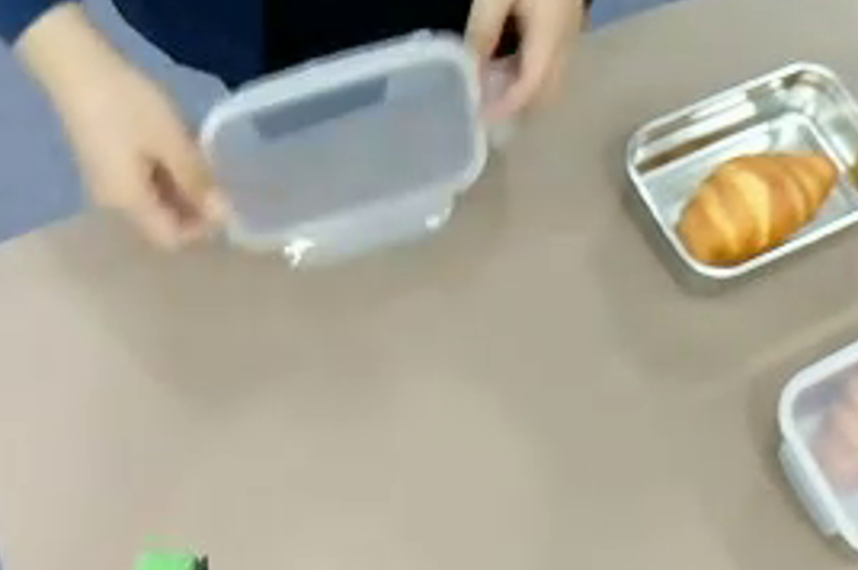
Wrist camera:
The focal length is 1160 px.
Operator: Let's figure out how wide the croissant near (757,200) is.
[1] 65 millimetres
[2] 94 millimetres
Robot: 1
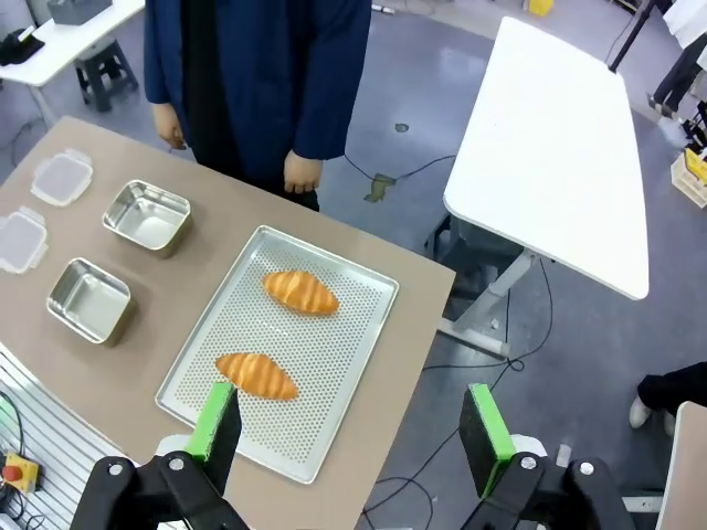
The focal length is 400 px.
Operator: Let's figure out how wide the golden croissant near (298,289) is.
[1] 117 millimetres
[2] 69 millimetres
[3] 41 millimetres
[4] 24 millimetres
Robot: 2
